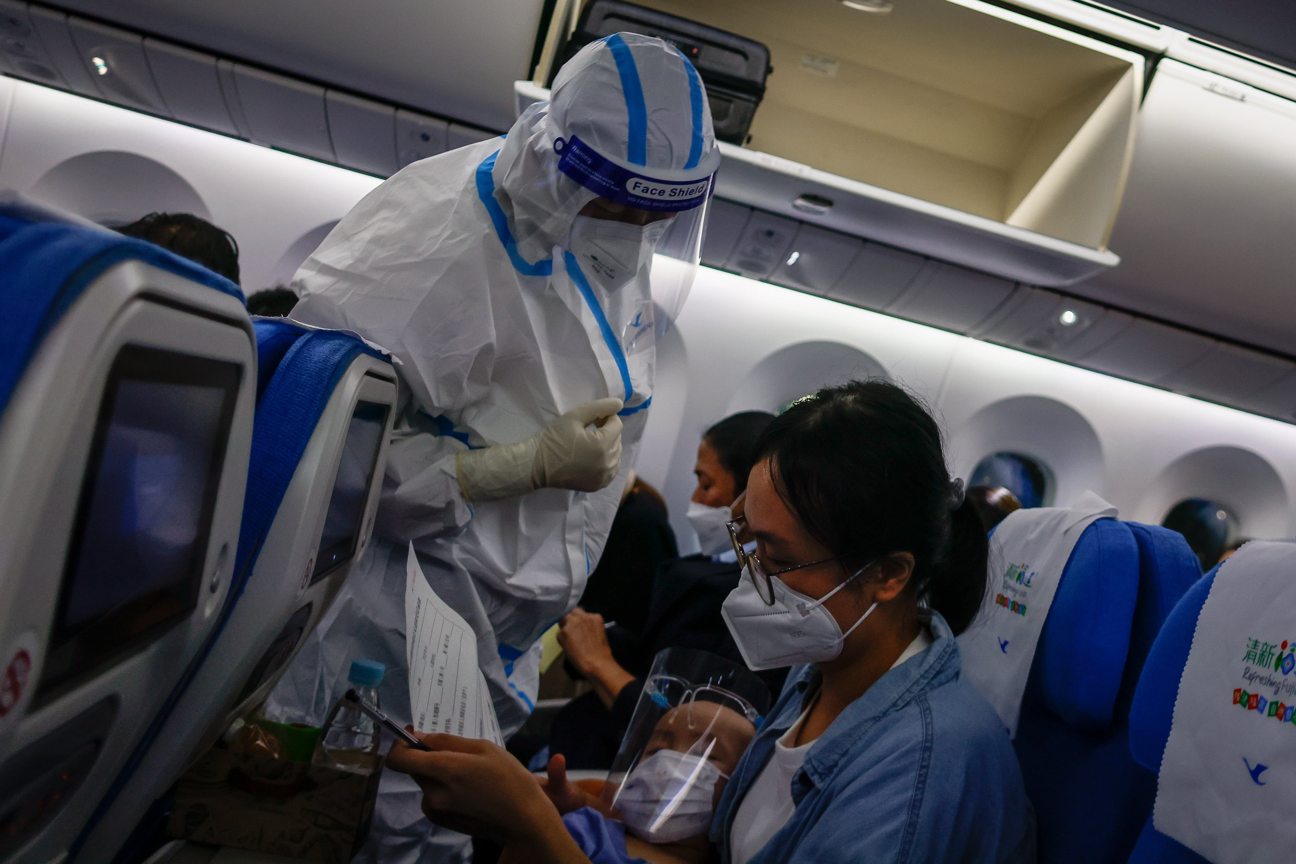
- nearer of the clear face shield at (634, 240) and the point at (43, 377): the point at (43, 377)
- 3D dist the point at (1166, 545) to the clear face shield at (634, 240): 2.6 ft
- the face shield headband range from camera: 4.0 ft
